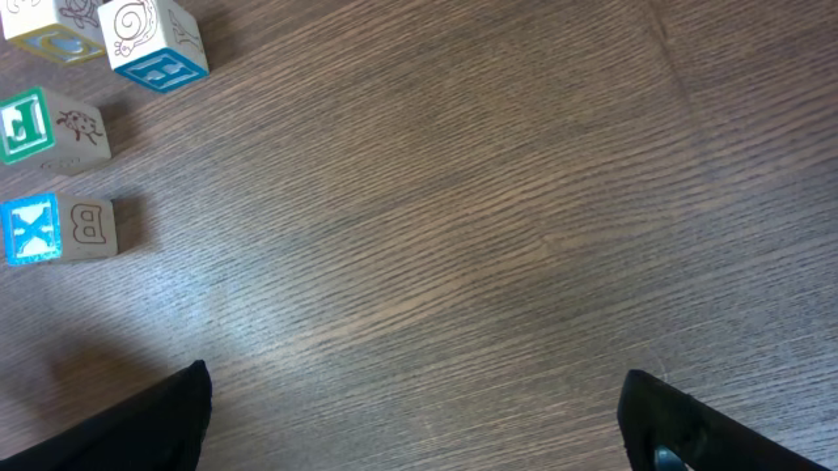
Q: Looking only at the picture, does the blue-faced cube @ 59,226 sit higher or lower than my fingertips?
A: higher
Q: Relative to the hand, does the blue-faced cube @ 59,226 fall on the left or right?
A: left
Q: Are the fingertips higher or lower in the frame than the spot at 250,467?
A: higher
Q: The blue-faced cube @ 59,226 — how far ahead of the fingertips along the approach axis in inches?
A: 3.9
